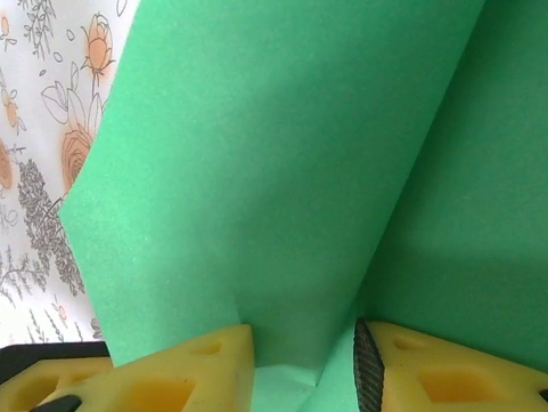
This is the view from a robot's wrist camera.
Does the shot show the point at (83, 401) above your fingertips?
No.
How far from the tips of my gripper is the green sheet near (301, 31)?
Estimated at 63mm.
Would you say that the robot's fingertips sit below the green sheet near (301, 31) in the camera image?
Yes.
